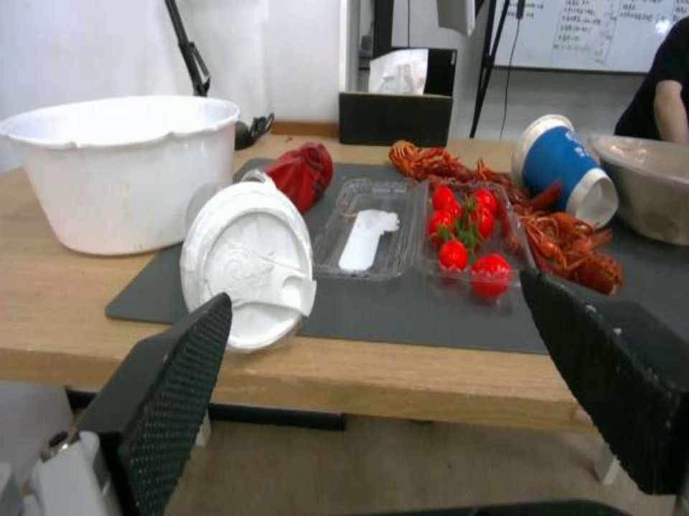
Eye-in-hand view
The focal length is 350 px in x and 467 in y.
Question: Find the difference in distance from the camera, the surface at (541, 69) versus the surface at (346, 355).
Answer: 215.6 cm

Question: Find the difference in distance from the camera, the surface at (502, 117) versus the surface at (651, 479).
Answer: 259.1 cm

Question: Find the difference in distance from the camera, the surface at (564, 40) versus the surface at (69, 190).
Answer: 200.9 cm

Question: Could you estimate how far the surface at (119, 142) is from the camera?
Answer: 29.8 cm

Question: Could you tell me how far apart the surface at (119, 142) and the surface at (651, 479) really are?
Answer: 35.9 cm

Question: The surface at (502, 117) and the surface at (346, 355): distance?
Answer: 283.8 cm

